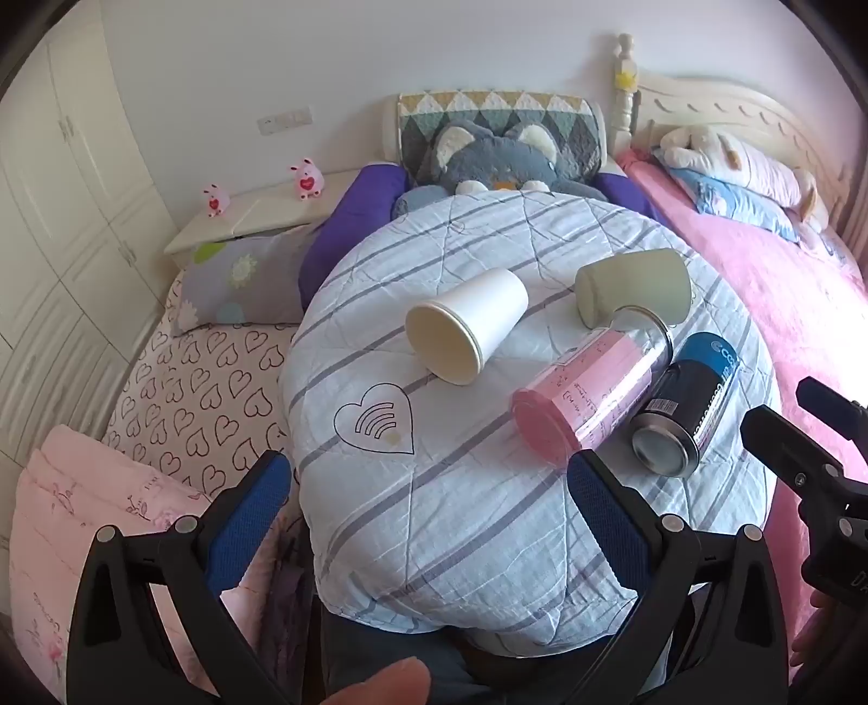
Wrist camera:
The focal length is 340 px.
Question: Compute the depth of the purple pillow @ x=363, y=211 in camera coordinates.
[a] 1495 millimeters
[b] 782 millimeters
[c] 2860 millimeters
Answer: b

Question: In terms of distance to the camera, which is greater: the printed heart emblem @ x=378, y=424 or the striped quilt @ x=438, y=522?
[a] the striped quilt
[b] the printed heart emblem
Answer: b

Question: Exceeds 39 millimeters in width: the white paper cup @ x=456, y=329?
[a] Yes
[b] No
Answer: a

